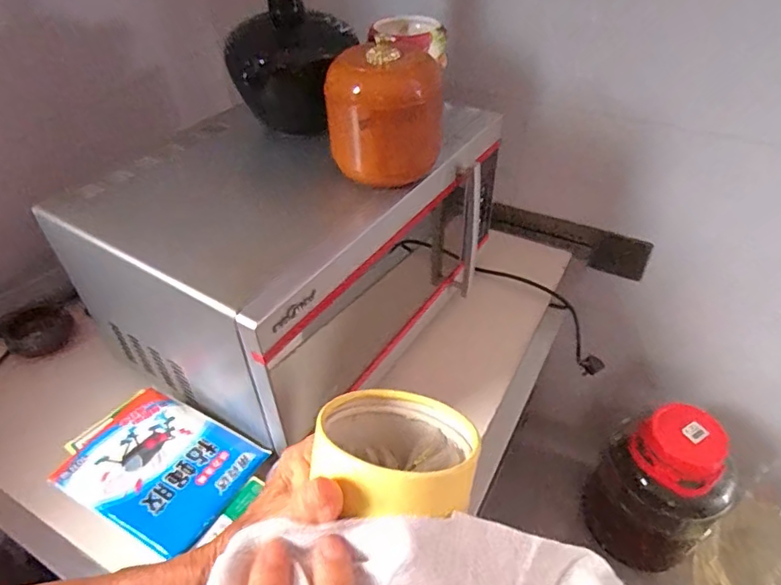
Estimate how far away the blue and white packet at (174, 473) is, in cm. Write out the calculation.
Opposite edges: (91, 426), (223, 512)
Physical size ~ 17.8 cm
Size in the image = sqrt((223 - 91)**2 + (512 - 426)**2) = 158 px
Focal length ~ 530 px
Distance = focal length * physical size / size in the image = 530 * 17.8 / 158 = 59.7 cm
